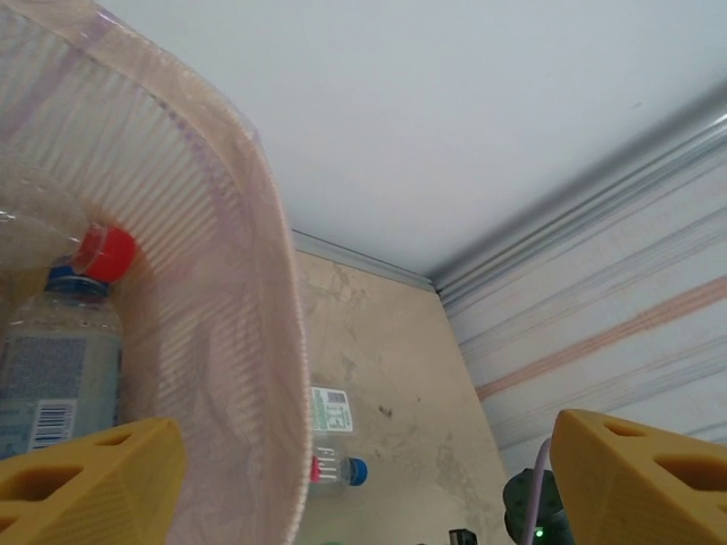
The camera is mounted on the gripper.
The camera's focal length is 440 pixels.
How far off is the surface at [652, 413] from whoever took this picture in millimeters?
The picture puts the surface at [652, 413] at a depth of 771 millimetres.
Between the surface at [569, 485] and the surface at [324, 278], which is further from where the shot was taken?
Measured from the camera, the farther of the surface at [324, 278] and the surface at [569, 485] is the surface at [324, 278].
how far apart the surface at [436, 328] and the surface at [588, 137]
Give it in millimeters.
The direct distance between the surface at [436, 328] and the surface at [588, 137] works out to 474 millimetres.
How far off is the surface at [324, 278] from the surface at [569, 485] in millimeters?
In the real scene, the surface at [569, 485] and the surface at [324, 278] are separated by 663 millimetres, point to point.
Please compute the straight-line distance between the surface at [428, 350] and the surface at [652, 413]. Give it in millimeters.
A straight line from the surface at [428, 350] to the surface at [652, 413] would be 404 millimetres long.
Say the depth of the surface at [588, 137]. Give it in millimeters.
The z-distance from the camera to the surface at [588, 137] is 830 millimetres.
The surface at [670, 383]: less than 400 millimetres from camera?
No.
